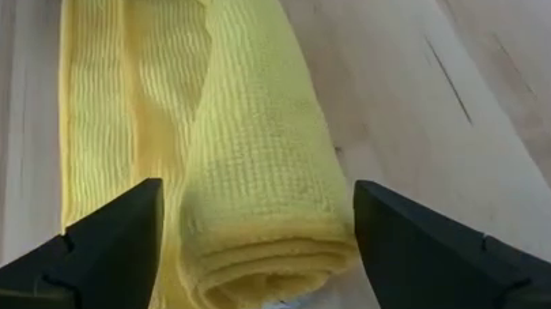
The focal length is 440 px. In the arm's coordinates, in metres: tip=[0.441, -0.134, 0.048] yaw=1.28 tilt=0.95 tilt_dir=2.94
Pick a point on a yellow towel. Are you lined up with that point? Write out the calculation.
Yellow towel: at (234, 83)
Spot straight below the gripper: (259, 197)
Offset right in the picture ≈ -0.006 m
Offset up in the picture ≈ 0.036 m
Picture right, in the arm's axes = (cos(yaw), sin(yaw)) = (cos(1.28), sin(1.28)) = (0.287, 0.958)
Picture up, in the arm's axes = (-sin(yaw), cos(yaw)) = (-0.958, 0.287)
Move = offset right × picture right + offset up × picture up = -0.006 × (0.287, 0.958) + 0.036 × (-0.958, 0.287) = (-0.036, 0.005) m
Target = tip + move = (0.441, -0.134) + (-0.036, 0.005) = (0.405, -0.129) m
Length of the move = √((-0.036)² + 0.005²) = 0.036 m
Lined up (within 0.02 m)? 0.036 ≥ 0.02, so no
